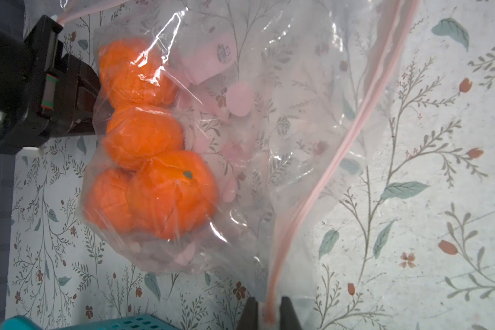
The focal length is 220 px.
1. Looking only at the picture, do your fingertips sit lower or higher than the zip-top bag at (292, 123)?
lower
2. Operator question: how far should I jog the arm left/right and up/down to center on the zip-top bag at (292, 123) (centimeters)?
right: 2.3 cm, then up: 4.3 cm
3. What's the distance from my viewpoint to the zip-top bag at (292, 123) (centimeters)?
roughly 19.8 cm
